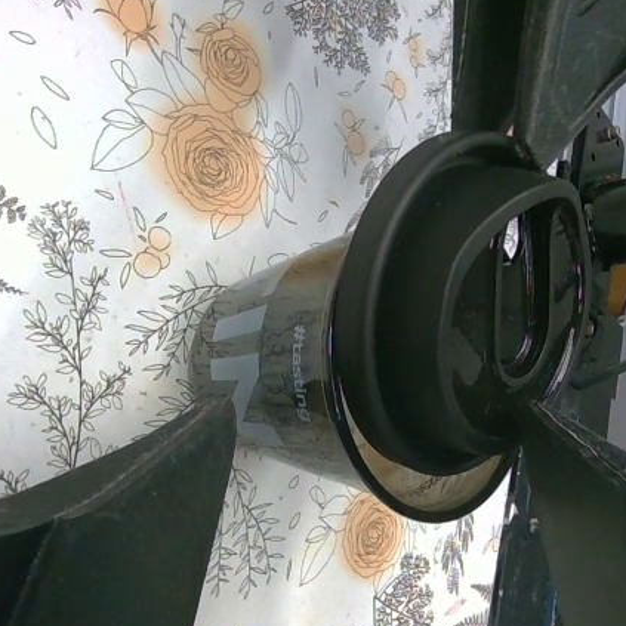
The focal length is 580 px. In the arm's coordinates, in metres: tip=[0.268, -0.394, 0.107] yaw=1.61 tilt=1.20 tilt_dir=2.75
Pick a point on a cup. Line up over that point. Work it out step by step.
Cup: pixel (270, 375)
Where the gripper would land: (378, 414)
Gap right in the picture ≈ -0.018 m
Gap up in the picture ≈ 0.010 m
Picture right, in the arm's axes = (cos(yaw), sin(yaw)) = (cos(1.61), sin(1.61)) = (-0.039, 0.999)
Picture up, in the arm's axes = (-sin(yaw), cos(yaw)) = (-0.999, -0.039)
Move = gap right · picture right + gap up · picture up = -0.018 · (-0.039, 0.999) + 0.010 · (-0.999, -0.039) = (-0.009, -0.018) m
Goal = tip + move = (0.268, -0.394) + (-0.009, -0.018) = (0.259, -0.412) m
Length of the move = √((-0.009)² + (-0.018)²) = 0.02012 m
Lined up to begin with (within 0.02 m)? 0.02012 ≥ 0.02, so no
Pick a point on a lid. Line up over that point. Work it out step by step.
Lid: pixel (432, 302)
Where the gripper would land: (378, 414)
Gap right in the picture ≈ -0.020 m (as if seen from straight overhead; perspective puts the point's pixel right of the landing spot)
Gap up in the picture ≈ 0.021 m
Picture right, in the arm's axes = (cos(yaw), sin(yaw)) = (cos(1.61), sin(1.61)) = (-0.039, 0.999)
Picture up, in the arm's axes = (-sin(yaw), cos(yaw)) = (-0.999, -0.039)
Move = gap right · picture right + gap up · picture up = -0.020 · (-0.039, 0.999) + 0.021 · (-0.999, -0.039) = (-0.020, -0.021) m
Goal = tip + move = (0.268, -0.394) + (-0.020, -0.021) = (0.248, -0.415) m
Length of the move = √((-0.020)² + (-0.021)²) = 0.029 m
Lined up to begin with (within 0.02 m)? 0.029 ≥ 0.02, so no
